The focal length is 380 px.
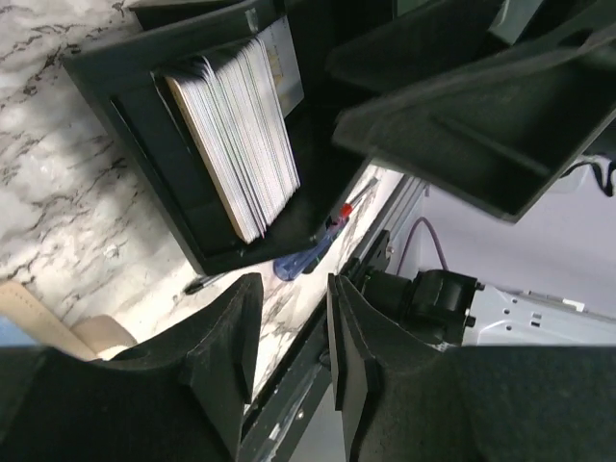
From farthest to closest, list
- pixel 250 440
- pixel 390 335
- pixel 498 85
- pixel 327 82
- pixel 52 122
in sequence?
pixel 250 440 > pixel 327 82 > pixel 52 122 > pixel 498 85 > pixel 390 335

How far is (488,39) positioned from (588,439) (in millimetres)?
220

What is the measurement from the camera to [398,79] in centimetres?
21.4

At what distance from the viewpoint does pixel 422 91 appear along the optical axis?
131 millimetres

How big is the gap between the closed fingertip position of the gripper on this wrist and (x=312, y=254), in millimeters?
196

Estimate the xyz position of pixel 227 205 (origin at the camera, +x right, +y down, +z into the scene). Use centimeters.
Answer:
(-4.0, -1.4, 17.9)

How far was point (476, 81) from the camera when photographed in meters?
0.126

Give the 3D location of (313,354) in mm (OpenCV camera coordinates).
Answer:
(2, 138, 439)

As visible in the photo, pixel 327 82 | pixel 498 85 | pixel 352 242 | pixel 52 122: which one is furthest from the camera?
pixel 352 242

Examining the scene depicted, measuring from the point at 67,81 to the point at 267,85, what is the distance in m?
0.083

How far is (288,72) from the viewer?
274 mm

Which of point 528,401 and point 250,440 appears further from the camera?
point 250,440

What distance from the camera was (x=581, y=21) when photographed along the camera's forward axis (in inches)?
4.61

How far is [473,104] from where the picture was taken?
0.436 feet

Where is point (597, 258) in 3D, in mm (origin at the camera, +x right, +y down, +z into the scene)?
(490, 39, 639)

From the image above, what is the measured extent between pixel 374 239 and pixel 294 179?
34.6 cm

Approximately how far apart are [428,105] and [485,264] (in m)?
0.708

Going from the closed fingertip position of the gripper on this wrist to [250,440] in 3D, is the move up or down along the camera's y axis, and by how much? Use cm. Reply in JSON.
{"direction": "down", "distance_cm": 17.6}

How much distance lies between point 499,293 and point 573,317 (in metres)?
0.075

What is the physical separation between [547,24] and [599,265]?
62.0 centimetres

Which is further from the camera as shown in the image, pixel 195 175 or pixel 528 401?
pixel 195 175

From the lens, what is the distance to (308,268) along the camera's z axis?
1.154 ft

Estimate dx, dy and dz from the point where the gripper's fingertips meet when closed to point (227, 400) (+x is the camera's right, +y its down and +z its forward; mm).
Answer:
(-15, 24, -52)

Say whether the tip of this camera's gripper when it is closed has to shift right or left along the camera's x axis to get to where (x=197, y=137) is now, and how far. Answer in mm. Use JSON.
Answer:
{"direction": "left", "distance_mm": 40}

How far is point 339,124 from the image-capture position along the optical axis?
14.1 cm

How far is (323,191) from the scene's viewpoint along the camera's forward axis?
8.83 inches
